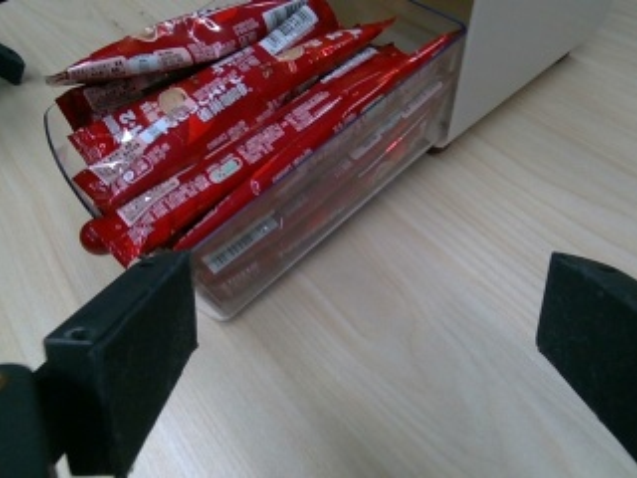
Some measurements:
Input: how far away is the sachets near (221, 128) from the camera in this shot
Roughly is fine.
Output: That's 18 cm.
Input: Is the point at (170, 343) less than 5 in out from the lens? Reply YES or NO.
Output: YES
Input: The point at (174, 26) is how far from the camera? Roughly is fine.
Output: Around 21 cm.
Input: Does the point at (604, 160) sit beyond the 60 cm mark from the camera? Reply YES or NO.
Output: NO
